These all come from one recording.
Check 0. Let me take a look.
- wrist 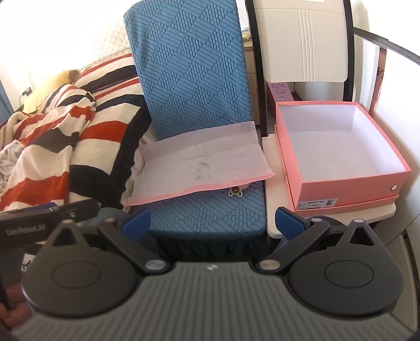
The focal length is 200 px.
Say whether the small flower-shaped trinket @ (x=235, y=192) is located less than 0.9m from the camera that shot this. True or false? True
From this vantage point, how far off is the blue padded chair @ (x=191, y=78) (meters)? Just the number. 0.561
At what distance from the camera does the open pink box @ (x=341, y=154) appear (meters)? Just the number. 0.471
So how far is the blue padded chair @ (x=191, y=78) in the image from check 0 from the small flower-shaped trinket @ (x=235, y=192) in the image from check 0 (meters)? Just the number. 0.370
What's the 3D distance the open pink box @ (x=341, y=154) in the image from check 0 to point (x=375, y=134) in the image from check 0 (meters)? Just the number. 0.125
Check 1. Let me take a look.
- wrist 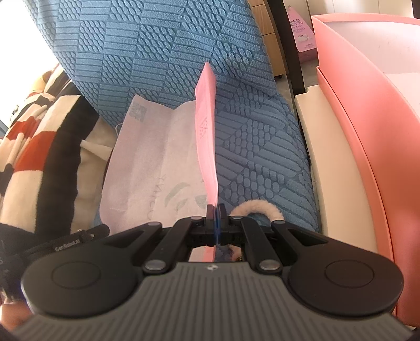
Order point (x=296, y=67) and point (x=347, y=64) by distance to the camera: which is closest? point (x=347, y=64)
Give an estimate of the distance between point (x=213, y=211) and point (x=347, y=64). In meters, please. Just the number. 0.196
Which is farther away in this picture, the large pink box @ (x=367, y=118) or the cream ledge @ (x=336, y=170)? cream ledge
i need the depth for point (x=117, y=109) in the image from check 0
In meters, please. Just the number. 0.640
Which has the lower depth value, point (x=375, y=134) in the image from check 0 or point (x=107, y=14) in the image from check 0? point (x=375, y=134) in the image from check 0
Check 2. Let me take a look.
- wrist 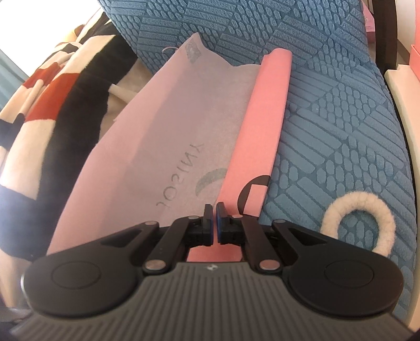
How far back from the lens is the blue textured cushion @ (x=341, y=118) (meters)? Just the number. 0.158
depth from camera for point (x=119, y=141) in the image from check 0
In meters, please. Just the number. 0.562
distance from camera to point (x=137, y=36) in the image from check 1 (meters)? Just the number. 0.233
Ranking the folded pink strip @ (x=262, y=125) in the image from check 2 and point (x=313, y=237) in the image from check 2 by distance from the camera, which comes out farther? folded pink strip @ (x=262, y=125) in the image from check 2
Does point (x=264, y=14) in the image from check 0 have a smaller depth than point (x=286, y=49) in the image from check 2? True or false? False
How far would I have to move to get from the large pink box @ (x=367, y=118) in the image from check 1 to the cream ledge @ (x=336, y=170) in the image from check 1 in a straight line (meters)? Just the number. 0.069
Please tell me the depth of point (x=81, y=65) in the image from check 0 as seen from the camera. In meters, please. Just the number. 1.312
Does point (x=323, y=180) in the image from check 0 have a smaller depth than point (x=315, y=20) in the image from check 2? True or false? False
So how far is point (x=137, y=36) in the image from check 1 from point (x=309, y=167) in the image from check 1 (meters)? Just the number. 0.308
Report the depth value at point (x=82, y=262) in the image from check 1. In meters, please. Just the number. 0.049
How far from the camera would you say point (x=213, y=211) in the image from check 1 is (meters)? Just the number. 0.119
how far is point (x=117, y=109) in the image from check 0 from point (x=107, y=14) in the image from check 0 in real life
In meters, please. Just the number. 1.185
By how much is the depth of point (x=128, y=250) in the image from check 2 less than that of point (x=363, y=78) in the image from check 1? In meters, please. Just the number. 0.061
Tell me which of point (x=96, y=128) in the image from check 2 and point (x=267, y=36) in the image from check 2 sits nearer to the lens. point (x=267, y=36) in the image from check 2
